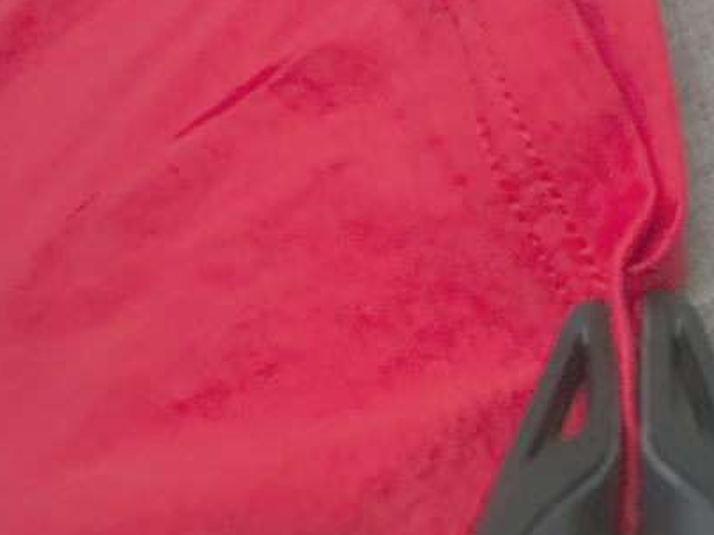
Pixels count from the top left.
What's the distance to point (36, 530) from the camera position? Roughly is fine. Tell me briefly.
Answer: The depth of point (36, 530) is 0.13 m.
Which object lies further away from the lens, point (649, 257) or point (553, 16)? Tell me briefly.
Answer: Given point (649, 257) and point (553, 16), the farther one from the lens is point (553, 16).
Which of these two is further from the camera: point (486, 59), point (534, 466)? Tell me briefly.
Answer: Between point (486, 59) and point (534, 466), the one lying at greater depth is point (486, 59).
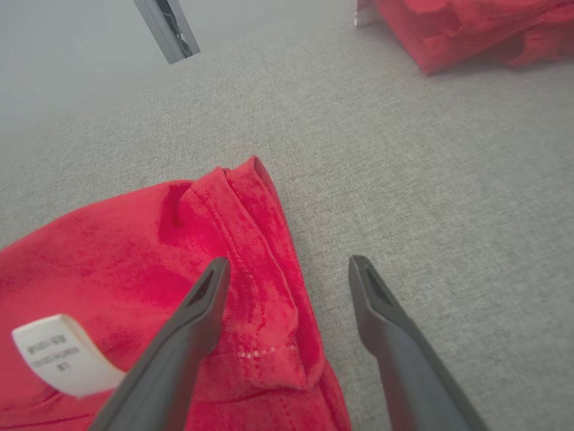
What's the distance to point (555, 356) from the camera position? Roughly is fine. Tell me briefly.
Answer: The depth of point (555, 356) is 0.08 m.
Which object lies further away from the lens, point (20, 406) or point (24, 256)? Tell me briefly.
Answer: Given point (20, 406) and point (24, 256), the farther one from the lens is point (24, 256).
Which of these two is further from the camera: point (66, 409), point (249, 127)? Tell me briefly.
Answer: Between point (66, 409) and point (249, 127), the one lying at greater depth is point (249, 127).
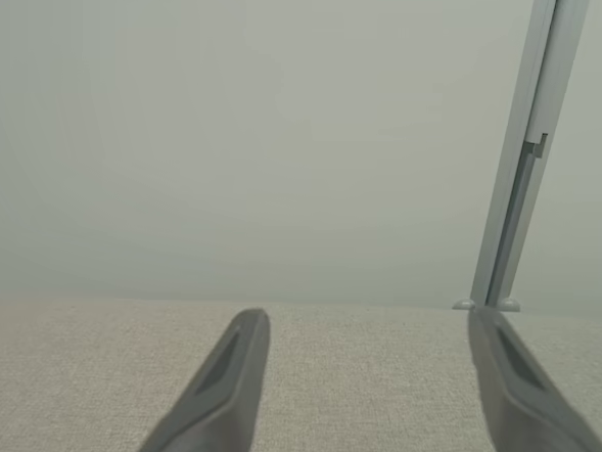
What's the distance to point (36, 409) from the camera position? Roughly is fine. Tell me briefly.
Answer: The depth of point (36, 409) is 0.30 m.
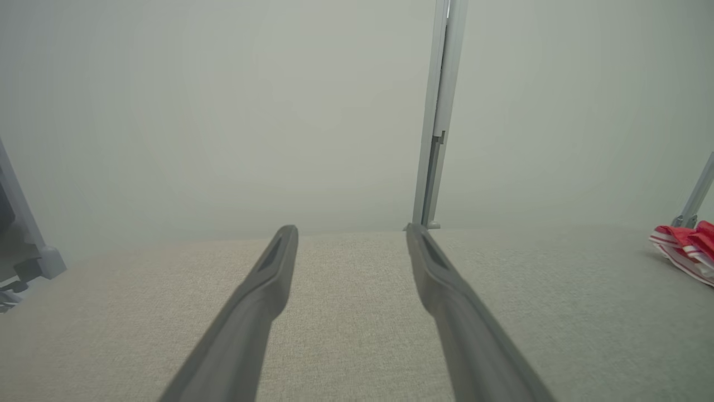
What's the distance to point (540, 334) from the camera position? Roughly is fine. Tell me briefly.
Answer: The depth of point (540, 334) is 0.26 m.
